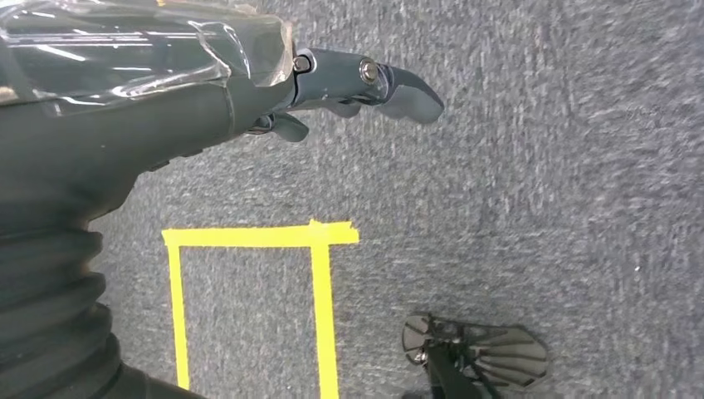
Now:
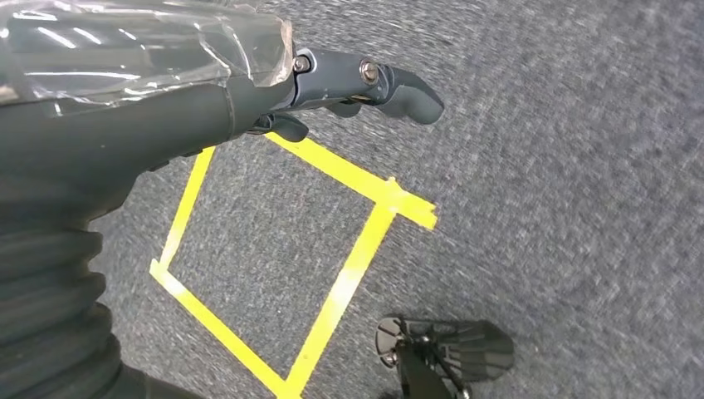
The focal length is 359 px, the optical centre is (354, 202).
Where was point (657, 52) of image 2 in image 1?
out of view
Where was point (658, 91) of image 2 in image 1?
out of view
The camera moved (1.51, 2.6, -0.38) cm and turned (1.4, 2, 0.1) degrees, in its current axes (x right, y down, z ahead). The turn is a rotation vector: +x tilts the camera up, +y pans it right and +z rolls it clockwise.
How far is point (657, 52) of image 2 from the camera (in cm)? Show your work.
In image 1: out of view, so can't triangulate
Depth by eye ≈ 28.1 cm
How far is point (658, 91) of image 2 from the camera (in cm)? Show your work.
In image 1: out of view, so can't triangulate
Depth by eye ≈ 28.0 cm
